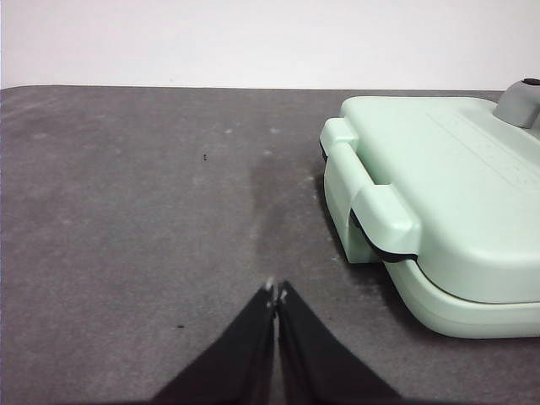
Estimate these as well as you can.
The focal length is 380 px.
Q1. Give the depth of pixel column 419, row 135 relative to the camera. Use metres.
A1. Pixel column 419, row 135 sits about 0.313 m away.

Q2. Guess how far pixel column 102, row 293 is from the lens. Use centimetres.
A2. The camera is 27.1 cm from pixel column 102, row 293.

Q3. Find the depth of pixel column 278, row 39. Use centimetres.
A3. Its depth is about 65.7 cm.

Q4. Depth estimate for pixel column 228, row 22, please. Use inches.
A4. Depth: 24.9 in.

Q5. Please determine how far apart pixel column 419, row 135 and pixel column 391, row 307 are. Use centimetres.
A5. About 14.0 cm apart.

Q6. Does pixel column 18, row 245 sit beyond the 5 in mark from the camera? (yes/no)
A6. Yes.

